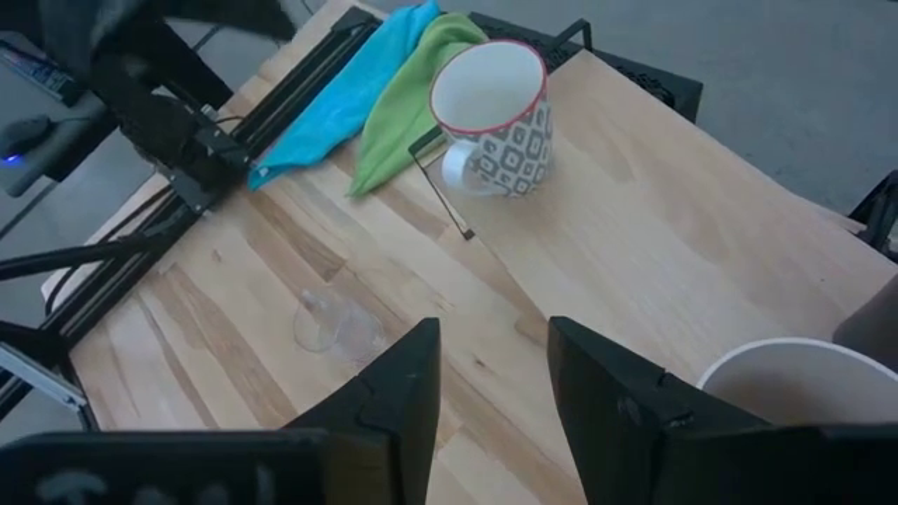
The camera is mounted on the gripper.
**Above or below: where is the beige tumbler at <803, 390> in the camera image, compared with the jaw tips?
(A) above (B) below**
(B) below

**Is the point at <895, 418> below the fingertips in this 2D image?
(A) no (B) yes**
(B) yes

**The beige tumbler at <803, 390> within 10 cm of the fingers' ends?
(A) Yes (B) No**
(B) No

